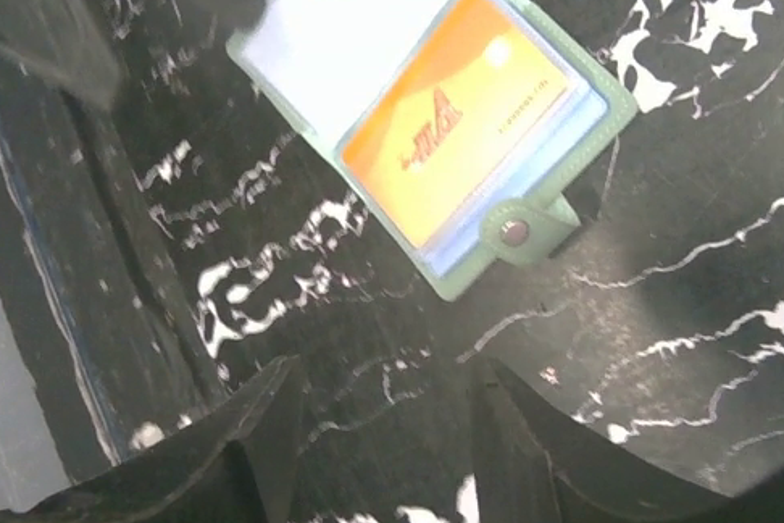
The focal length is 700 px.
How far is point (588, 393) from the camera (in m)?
0.26
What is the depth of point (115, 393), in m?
0.41
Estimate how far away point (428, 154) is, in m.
0.27
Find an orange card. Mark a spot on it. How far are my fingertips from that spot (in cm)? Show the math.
Where the fingertips would meet: at (384, 369), depth ≈ 14.9 cm
Orange card: at (479, 86), depth ≈ 25.7 cm
Forward = object depth - fingertip depth = 25.7 - 14.9 = 10.8 cm
Right of the fingertips ≈ 3.4 cm
Down from the fingertips ≈ -9.0 cm
Straight-line distance = √(forward² + right² + down²) = √(10.8² + 3.4² + (-9.0)²) = 14.5 cm
